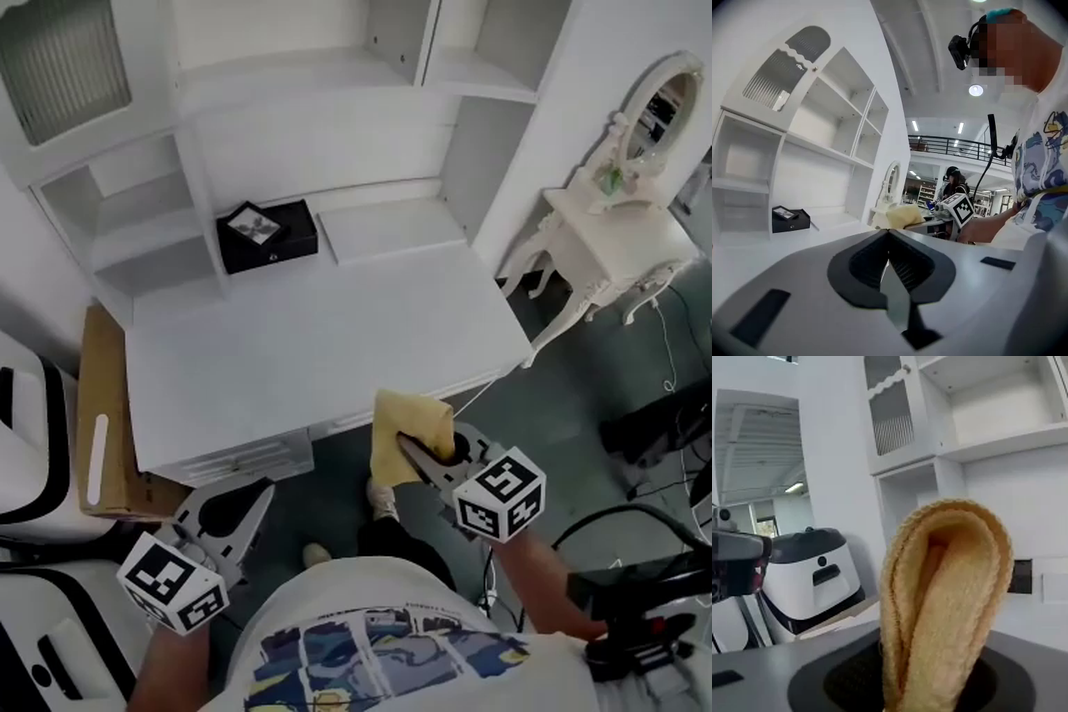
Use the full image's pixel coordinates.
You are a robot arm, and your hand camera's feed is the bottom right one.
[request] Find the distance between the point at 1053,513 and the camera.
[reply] 0.540 metres
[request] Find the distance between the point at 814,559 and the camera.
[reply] 0.944 metres
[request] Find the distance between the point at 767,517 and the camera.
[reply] 5.787 metres
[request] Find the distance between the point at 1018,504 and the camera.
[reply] 0.621 metres
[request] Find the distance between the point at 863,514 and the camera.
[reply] 1.247 metres
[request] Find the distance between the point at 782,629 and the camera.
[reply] 0.892 metres
